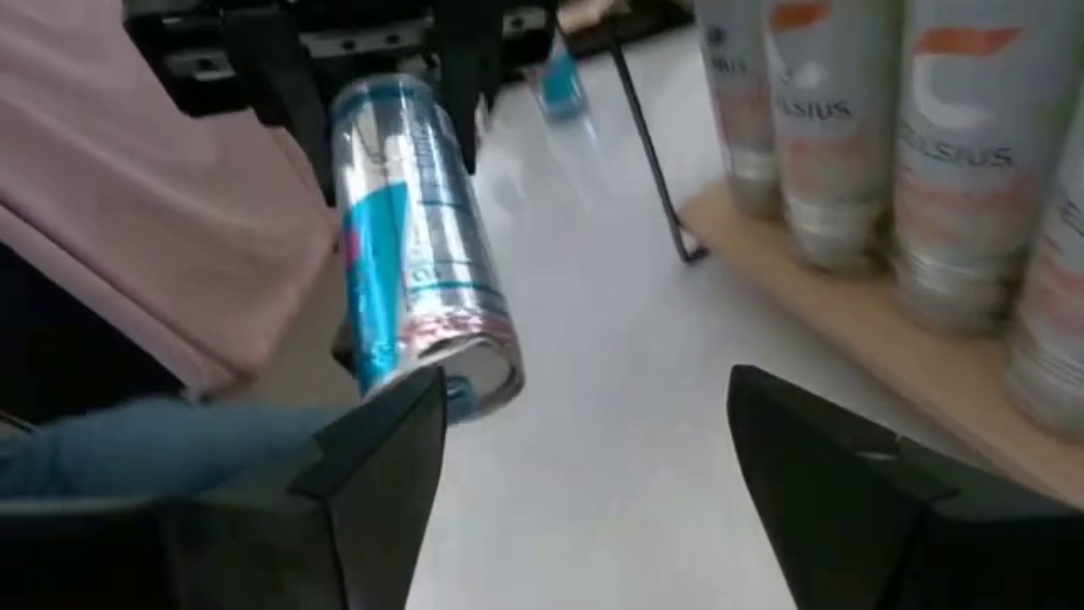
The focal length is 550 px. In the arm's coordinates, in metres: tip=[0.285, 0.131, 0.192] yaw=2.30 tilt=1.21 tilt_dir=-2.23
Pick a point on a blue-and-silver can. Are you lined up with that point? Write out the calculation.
Blue-and-silver can: pixel (431, 316)
Where the gripper would land if lowered vertically: below the image
Gap right in the image ≈ -0.038 m
Gap up in the image ≈ 0.030 m
Image right, in the arm's axes = (cos(yaw), sin(yaw)) = (cos(2.30), sin(2.30)) = (-0.666, 0.746)
Image up, in the arm's axes = (-sin(yaw), cos(yaw)) = (-0.746, -0.666)
Move = gap right × image right + gap up × image up = -0.038 × (-0.666, 0.746) + 0.030 × (-0.746, -0.666) = (0.003, -0.048) m
Goal = tip + move = (0.285, 0.131) + (0.003, -0.048) = (0.288, 0.083) m
Length of the move = √(0.003² + (-0.048)²) = 0.048 m
Lined up (within 0.02 m)? 0.048 ≥ 0.02, so no
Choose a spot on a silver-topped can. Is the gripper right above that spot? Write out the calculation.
Silver-topped can: pixel (991, 65)
Where the gripper would land if lowered vertically: below the image
Gap right in the image ≈ 0.116 m
Gap up in the image ≈ 0.086 m
Image right, in the arm's axes = (cos(yaw), sin(yaw)) = (cos(2.30), sin(2.30)) = (-0.666, 0.746)
Image up, in the arm's axes = (-sin(yaw), cos(yaw)) = (-0.746, -0.666)
Move = gap right × image right + gap up × image up = 0.116 × (-0.666, 0.746) + 0.086 × (-0.746, -0.666) = (-0.141, 0.029) m
Goal = tip + move = (0.285, 0.131) + (-0.141, 0.029) = (0.144, 0.160) m
Length of the move = √((-0.141)² + 0.029²) = 0.144 m
Lined up (within 0.02 m)? 0.144 ≥ 0.02, so no
